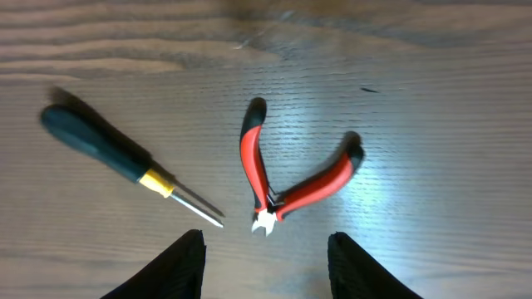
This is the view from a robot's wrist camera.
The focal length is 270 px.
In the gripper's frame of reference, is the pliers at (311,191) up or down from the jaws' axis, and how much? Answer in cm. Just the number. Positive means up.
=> -3.7
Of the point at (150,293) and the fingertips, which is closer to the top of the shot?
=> the fingertips
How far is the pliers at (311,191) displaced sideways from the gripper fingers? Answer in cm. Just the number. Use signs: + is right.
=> 3.1
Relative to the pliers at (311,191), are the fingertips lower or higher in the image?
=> lower
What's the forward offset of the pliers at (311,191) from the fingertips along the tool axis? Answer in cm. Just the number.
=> 8.6
